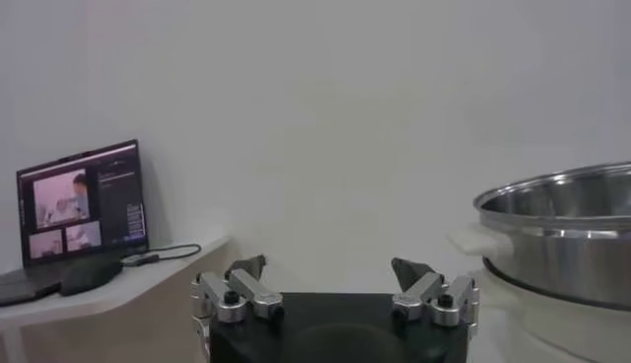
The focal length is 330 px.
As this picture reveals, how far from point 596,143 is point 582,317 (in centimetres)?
46.4

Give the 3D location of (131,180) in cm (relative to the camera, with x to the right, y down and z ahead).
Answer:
(-43.3, -0.7, 75.3)

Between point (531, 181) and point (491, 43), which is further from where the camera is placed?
point (491, 43)

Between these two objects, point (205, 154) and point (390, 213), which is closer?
point (390, 213)

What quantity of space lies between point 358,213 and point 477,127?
0.289 metres

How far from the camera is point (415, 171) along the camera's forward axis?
25.88 inches

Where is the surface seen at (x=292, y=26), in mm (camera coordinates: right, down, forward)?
(-53, -336, 693)

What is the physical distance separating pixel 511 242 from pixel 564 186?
21.6 cm

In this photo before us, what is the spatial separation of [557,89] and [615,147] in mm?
144

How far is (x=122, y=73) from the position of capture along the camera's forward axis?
78.8cm

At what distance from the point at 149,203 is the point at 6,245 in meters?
0.468

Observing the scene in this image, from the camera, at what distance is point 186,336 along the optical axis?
31.31 inches

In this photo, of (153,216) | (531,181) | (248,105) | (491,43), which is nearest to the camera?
(531,181)

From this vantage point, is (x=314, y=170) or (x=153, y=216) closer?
(x=314, y=170)

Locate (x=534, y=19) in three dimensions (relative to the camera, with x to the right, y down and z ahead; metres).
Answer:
(0.402, -0.301, 0.592)

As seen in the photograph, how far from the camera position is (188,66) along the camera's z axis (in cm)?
75.0

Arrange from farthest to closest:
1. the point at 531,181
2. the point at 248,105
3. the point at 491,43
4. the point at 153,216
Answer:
the point at 153,216 > the point at 248,105 > the point at 491,43 > the point at 531,181

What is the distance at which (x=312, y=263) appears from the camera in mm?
719

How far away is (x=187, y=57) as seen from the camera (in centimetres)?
74.9

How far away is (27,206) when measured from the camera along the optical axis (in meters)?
0.817

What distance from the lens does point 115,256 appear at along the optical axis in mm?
670

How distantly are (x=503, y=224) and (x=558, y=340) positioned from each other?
0.113 meters

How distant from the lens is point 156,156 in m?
0.780
